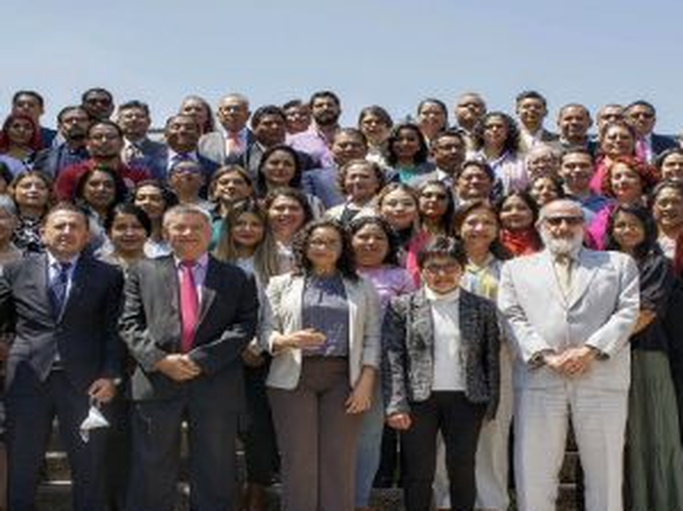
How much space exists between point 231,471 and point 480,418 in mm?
1318

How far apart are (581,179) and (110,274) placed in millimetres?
3252

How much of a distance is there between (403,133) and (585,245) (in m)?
1.82

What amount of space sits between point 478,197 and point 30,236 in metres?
2.73

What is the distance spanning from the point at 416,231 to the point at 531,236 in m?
0.69

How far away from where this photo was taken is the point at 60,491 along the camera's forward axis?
27.7 ft

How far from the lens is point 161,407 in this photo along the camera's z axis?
753cm

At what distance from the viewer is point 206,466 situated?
24.7 feet

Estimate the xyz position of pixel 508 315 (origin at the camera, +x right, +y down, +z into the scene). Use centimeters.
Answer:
(88, 32, 775)

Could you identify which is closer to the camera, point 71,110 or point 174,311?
point 174,311

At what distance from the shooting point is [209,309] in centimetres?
756

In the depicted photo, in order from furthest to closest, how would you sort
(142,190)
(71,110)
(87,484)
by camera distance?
(71,110), (142,190), (87,484)

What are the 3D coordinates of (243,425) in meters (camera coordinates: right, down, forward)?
(-0.54, 0.93, 8.02)

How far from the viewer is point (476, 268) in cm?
822

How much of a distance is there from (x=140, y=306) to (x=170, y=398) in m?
0.50

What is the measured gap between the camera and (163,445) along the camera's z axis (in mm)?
7504

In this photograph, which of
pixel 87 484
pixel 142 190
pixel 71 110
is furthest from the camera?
pixel 71 110

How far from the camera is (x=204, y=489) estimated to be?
24.7ft

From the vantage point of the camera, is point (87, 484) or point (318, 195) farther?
point (318, 195)

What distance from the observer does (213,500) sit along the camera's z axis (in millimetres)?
7526

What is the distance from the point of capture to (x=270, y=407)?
7.83m

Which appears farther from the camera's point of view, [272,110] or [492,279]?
[272,110]

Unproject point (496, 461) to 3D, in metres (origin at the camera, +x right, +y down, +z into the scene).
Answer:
(0.85, 1.13, 8.00)
